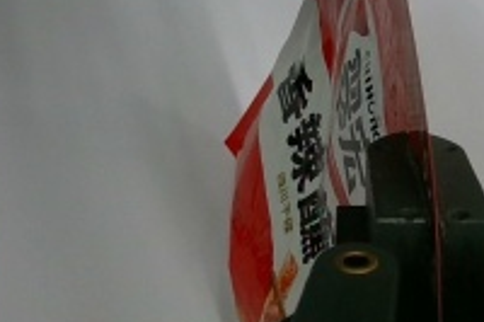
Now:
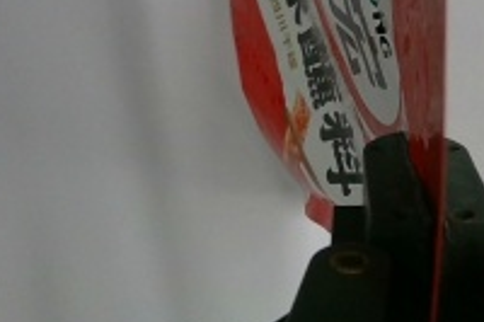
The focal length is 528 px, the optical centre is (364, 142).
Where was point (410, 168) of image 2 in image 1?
on the gripper
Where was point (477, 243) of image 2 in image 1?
on the gripper
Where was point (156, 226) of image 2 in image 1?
out of view
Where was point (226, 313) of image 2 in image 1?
out of view
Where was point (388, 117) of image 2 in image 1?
out of view
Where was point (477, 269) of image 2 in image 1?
on the gripper
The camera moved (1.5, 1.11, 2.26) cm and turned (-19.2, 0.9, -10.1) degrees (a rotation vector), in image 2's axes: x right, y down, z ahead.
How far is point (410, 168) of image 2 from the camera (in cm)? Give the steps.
Match in image 1: it moves with the camera, so can't triangulate
Depth by eye ≈ 9.5 cm
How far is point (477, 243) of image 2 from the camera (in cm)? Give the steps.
Match in image 1: it moves with the camera, so can't triangulate
Depth by eye ≈ 7.7 cm
